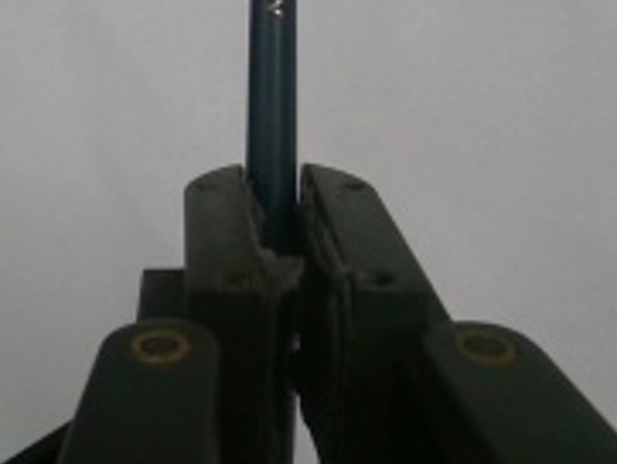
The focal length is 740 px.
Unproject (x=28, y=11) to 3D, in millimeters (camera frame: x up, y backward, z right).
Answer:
(69, -219, -87)

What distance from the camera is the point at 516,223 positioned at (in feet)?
0.629

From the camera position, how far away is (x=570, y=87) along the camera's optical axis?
0.658 ft

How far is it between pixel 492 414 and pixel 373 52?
15.7 centimetres

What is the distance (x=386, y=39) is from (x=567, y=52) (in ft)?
0.153

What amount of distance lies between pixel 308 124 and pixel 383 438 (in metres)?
0.135

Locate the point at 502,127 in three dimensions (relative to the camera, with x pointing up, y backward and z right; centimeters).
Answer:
(2.7, -19.9, 4.9)

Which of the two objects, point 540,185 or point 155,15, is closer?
point 540,185

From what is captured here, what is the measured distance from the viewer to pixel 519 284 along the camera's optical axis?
0.616 feet

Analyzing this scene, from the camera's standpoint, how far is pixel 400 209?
0.194 m

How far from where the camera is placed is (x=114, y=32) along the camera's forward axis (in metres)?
0.215

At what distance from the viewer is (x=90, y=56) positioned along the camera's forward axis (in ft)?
0.700

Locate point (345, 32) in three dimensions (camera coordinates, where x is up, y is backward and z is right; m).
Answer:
(0.056, -0.209, 0.010)

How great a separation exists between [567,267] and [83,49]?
0.478ft

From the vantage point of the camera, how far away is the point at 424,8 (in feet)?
0.688

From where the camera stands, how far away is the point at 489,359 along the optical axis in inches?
2.88

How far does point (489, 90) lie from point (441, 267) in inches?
1.96

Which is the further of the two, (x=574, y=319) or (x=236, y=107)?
(x=236, y=107)

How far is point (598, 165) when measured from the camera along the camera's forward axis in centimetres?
19.5

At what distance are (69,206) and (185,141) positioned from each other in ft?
0.122
